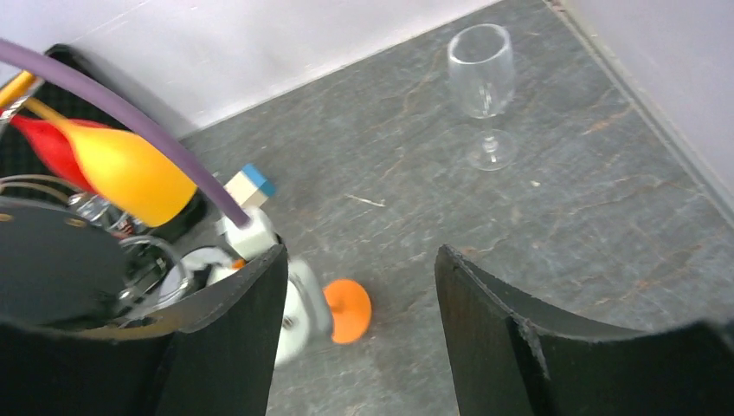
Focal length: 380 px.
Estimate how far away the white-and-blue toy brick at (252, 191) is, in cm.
65.5
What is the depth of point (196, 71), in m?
0.72
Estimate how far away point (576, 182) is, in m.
0.45
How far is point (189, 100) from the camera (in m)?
0.77
